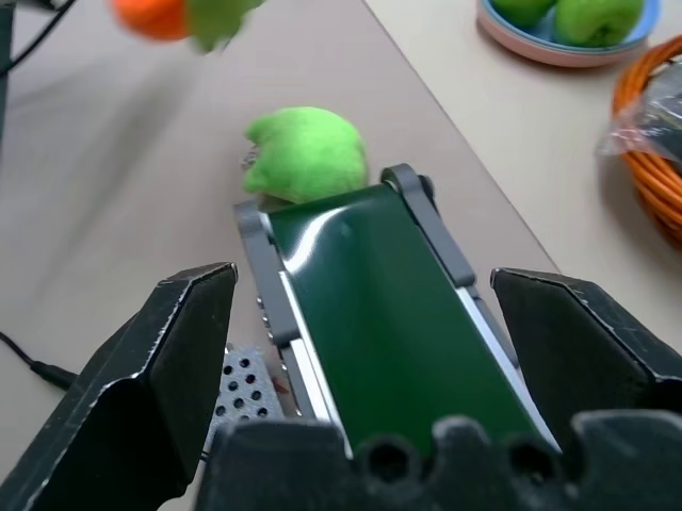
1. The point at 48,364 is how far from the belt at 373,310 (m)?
0.202 m.
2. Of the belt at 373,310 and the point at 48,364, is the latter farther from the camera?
Yes.
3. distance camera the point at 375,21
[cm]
48.9 cm.
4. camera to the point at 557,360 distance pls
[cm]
7.7 cm.
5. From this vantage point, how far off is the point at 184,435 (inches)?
2.6 in.
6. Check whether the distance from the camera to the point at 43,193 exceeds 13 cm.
Yes.
